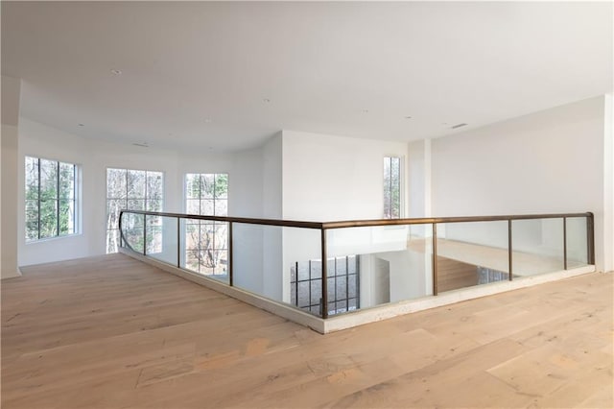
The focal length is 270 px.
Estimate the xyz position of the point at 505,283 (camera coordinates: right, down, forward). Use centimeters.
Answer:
(250, 100, 345)

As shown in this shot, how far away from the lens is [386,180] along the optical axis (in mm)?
7996

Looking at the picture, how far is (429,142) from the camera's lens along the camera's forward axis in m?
7.48

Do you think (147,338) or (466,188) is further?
(466,188)

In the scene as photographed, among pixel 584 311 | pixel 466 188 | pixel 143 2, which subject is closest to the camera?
pixel 143 2

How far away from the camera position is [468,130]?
645 centimetres

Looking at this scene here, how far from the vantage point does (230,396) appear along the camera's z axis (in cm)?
157

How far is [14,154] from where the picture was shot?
4.04 metres

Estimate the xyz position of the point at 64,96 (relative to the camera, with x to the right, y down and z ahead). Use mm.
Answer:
(-3762, -1676, 4234)

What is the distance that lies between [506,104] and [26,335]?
6860 millimetres

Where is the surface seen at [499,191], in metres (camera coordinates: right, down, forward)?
(4.13, -0.28, 5.86)

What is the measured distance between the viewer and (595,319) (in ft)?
8.55

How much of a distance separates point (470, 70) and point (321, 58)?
6.27ft

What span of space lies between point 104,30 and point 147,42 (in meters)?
0.35

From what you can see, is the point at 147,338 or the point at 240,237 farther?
the point at 240,237

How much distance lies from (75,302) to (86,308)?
0.31 metres

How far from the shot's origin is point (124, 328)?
2441 millimetres

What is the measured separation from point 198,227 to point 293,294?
2.32 metres

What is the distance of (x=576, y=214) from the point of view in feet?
14.5

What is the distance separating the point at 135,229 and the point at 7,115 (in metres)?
2.69

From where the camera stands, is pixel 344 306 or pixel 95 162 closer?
pixel 344 306

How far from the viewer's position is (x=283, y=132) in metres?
6.32

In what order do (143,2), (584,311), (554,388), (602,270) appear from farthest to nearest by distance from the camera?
(602,270), (584,311), (143,2), (554,388)
